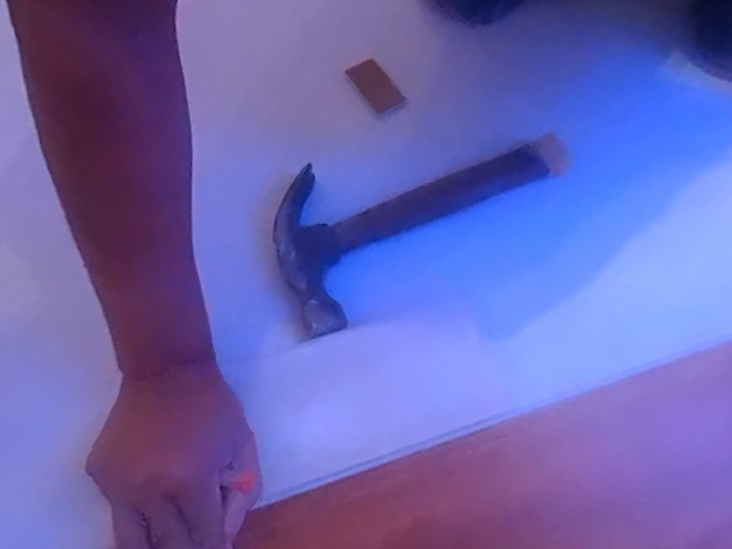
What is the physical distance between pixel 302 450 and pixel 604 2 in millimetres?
601

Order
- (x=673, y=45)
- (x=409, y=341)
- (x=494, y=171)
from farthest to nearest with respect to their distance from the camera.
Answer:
(x=673, y=45)
(x=494, y=171)
(x=409, y=341)

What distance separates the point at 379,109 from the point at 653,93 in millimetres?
295

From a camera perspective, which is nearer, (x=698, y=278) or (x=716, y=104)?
(x=698, y=278)

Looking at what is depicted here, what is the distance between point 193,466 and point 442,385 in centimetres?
18.7

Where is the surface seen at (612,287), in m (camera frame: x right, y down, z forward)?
(0.222, 0.012, 0.455)

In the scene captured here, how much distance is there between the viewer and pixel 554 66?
573 mm

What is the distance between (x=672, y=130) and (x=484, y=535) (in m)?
0.43

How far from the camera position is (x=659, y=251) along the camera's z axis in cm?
46.8

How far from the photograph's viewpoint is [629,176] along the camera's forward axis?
0.49m

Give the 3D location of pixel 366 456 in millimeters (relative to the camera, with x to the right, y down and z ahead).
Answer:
(1, 137, 400)

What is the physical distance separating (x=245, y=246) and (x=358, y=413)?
188 millimetres

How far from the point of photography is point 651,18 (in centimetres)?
58.0

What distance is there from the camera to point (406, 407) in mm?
412

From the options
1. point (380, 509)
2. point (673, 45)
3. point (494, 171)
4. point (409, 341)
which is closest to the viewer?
point (380, 509)

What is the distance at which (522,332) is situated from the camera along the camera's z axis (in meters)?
0.44

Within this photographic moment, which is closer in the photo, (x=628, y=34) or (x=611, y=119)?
(x=611, y=119)

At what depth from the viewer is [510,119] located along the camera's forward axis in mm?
523

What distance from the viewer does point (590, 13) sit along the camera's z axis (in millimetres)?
599

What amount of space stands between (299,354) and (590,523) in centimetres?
25.9

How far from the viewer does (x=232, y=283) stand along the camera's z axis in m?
0.48

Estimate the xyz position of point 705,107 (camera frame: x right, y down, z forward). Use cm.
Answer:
(35.2, -17.3, 51.2)

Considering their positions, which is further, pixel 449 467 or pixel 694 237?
pixel 694 237
